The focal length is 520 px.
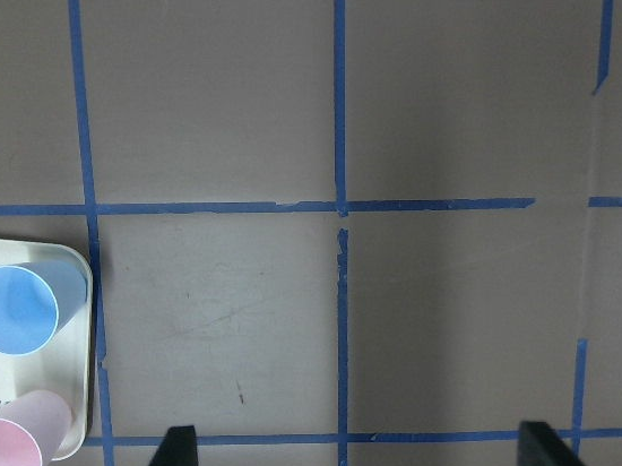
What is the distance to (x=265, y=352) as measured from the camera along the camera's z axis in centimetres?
52.2

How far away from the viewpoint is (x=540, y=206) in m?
0.50

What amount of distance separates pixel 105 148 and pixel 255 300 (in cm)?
20.1

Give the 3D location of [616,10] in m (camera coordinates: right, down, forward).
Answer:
(0.279, -0.203, 0.481)

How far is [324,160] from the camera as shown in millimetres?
497

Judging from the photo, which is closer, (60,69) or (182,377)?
(60,69)

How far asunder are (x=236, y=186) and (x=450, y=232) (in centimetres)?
21.0

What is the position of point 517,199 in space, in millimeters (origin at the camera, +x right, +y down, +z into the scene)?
(198, -32, 503)

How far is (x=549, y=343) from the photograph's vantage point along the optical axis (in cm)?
52.2

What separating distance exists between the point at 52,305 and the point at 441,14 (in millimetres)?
453

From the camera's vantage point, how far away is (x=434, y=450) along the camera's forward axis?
53.6 centimetres

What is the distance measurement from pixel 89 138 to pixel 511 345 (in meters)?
0.46

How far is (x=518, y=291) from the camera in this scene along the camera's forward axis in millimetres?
514

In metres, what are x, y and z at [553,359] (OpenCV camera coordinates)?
(0.244, 0.127, 0.524)

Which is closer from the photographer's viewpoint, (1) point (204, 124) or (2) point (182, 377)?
(1) point (204, 124)

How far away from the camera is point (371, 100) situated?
49.0 centimetres

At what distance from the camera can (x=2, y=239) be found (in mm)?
502

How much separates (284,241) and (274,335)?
0.10 m

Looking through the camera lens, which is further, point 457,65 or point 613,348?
point 613,348

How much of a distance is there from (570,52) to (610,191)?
0.14 meters

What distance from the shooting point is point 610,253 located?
51.0 cm
